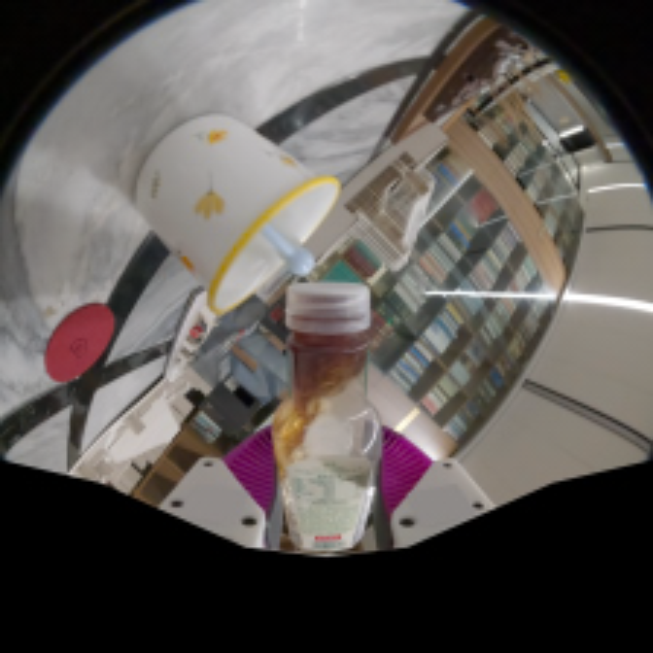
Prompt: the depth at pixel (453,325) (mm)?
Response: Pixel (453,325) sits about 2215 millimetres away.

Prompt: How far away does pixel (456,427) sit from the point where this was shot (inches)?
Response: About 93.8 inches.

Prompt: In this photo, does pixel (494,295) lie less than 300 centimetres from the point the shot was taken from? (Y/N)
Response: Y.

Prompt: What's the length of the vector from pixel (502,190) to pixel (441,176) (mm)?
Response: 896 millimetres

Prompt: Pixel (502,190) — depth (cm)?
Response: Close to 209.2 centimetres.

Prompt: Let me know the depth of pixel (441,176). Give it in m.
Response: 2.049 metres or so.

